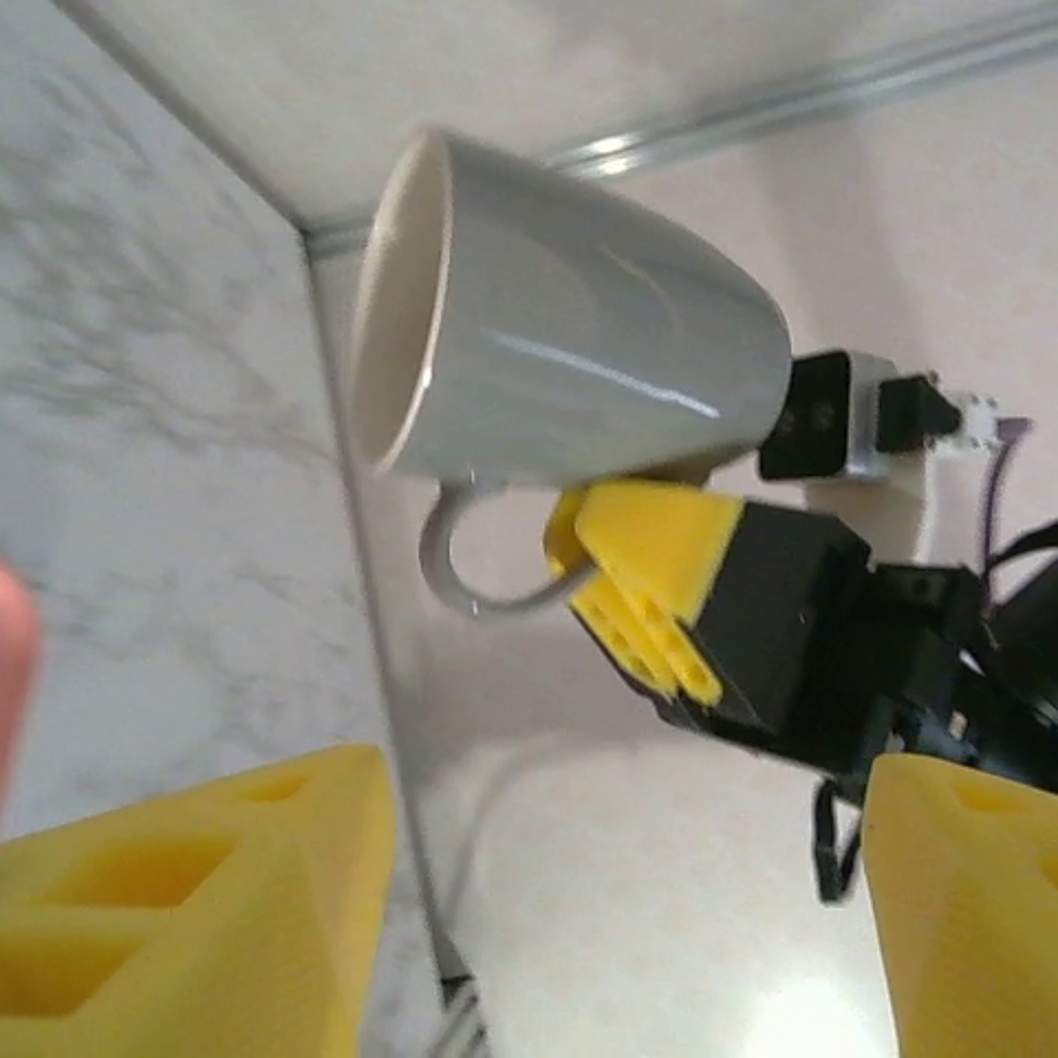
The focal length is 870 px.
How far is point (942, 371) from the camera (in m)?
0.792
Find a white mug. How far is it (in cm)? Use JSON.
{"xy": [549, 336], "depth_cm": 18.4}
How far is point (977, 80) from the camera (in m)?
0.816
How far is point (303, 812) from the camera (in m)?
0.075
